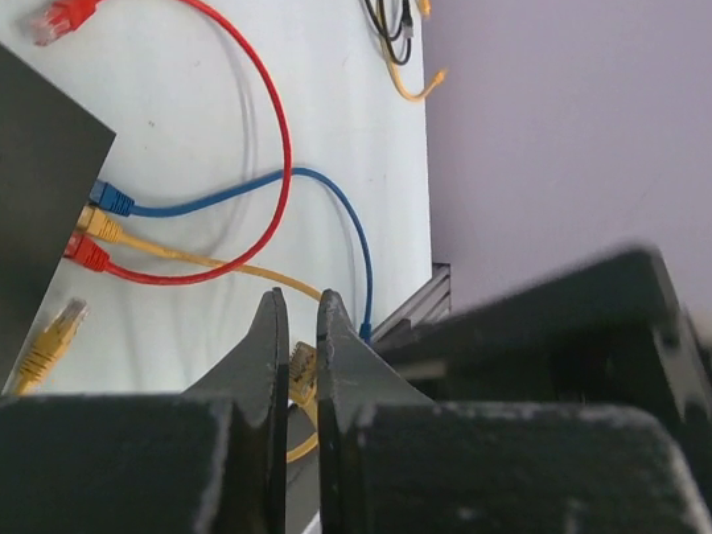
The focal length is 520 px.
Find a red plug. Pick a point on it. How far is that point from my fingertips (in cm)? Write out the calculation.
Where the fingertips would meet: pixel (303, 297), depth ≈ 14.9 cm
Red plug: pixel (69, 12), depth ≈ 24.9 cm
Forward = object depth - fingertip depth = 24.9 - 14.9 = 10.0 cm
Right of the fingertips ≈ -11.5 cm
Down from the fingertips ≈ -12.6 cm
Total distance = sqrt(forward^2 + right^2 + down^2) = sqrt(10.0^2 + (-11.5)^2 + (-12.6)^2) = 19.8 cm
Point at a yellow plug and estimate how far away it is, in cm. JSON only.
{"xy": [50, 344], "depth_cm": 25.1}
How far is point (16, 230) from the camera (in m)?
0.22
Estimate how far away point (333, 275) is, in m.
0.51
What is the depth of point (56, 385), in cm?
26.1
